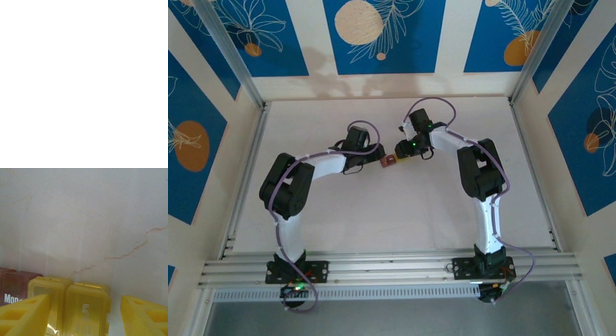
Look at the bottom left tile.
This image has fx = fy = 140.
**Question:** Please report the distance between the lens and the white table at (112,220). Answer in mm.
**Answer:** about 104 millimeters

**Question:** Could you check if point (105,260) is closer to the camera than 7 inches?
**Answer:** yep

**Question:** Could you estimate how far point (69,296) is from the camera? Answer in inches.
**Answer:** about 3.5 inches

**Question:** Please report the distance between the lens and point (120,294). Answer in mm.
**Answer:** about 104 millimeters

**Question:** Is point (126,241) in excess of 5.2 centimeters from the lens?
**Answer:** yep

